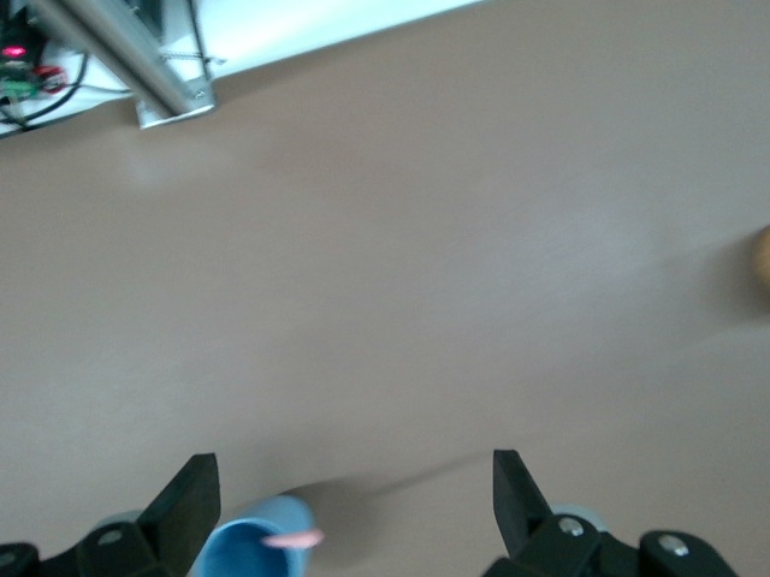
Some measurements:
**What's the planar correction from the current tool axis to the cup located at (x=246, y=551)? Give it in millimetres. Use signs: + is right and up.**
(-108, -188)

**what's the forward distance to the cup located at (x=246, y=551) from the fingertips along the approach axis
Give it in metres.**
0.210

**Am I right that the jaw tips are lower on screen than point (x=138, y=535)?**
no

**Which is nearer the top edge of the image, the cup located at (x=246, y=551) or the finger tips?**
the finger tips

